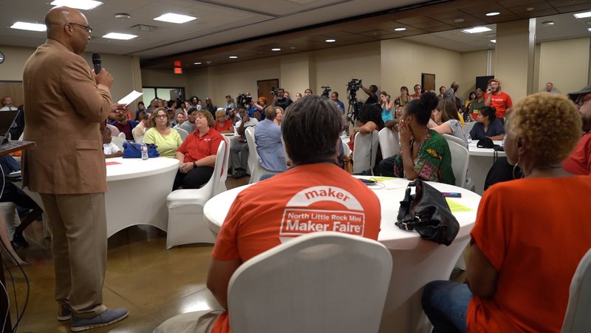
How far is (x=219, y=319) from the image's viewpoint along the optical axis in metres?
1.11

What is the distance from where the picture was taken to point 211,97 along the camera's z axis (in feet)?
49.3

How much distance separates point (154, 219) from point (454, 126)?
2858mm

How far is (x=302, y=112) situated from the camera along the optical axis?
107 centimetres

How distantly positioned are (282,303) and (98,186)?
144cm

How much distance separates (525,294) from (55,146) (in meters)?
1.93

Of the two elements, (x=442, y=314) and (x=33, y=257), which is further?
(x=33, y=257)

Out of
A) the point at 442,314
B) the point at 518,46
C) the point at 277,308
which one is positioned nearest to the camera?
the point at 277,308

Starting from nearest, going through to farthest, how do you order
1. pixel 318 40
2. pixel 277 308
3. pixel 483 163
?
pixel 277 308 → pixel 483 163 → pixel 318 40

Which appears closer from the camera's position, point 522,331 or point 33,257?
point 522,331

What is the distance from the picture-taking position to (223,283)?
1049mm

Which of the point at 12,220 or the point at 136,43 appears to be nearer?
the point at 12,220

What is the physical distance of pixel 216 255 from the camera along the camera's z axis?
104cm

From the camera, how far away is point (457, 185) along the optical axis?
2.57 meters

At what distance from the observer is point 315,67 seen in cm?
1157

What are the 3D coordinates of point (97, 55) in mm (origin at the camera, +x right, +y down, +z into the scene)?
(-1029, -579, 2049)

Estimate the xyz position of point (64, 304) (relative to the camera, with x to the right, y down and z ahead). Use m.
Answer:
(-1.26, 0.75, 2.16)

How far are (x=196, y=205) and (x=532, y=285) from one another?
8.64ft

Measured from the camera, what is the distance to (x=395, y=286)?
147 cm

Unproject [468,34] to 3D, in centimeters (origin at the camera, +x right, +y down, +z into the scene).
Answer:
(466, -355, 1059)

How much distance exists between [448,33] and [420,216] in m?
10.3

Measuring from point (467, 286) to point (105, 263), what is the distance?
1747mm

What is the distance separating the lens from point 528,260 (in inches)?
39.6
